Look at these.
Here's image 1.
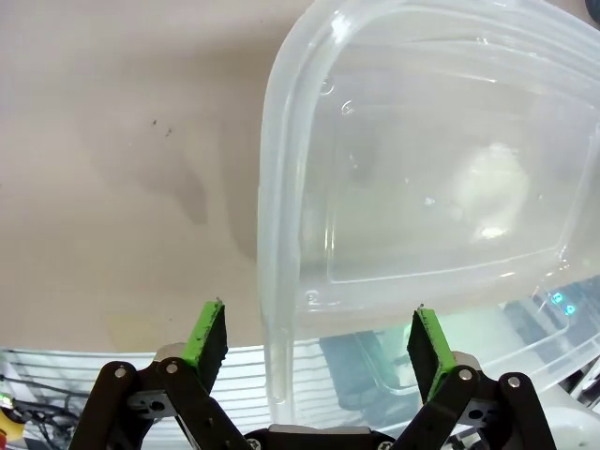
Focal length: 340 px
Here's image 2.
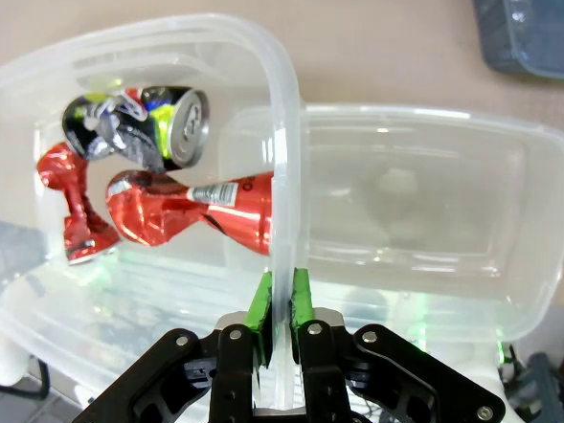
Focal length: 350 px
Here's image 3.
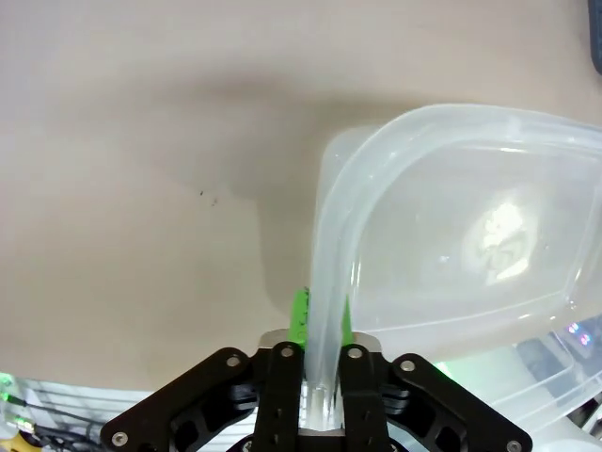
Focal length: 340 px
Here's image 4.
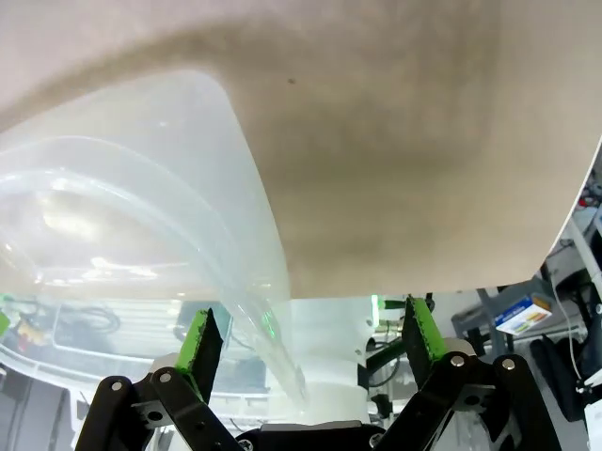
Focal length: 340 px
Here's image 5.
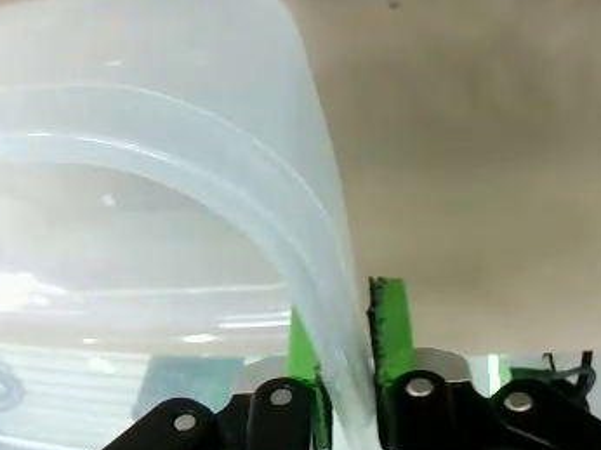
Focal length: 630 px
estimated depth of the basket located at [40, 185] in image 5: 9 in
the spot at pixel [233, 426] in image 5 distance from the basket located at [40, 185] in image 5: 6 in
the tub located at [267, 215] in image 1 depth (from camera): 7 in
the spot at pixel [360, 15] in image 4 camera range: 5 in
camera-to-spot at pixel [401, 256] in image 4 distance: 9 in
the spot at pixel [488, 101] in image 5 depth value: 7 in
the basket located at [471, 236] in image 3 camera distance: 8 in
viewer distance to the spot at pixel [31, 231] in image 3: 6 in
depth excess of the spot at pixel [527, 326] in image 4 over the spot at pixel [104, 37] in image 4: 43 in
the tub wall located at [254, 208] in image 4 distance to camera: 8 in
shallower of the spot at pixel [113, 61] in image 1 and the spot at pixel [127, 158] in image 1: the spot at pixel [113, 61] in image 1
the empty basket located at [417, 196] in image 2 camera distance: 14 in
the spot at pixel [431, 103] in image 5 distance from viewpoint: 7 in
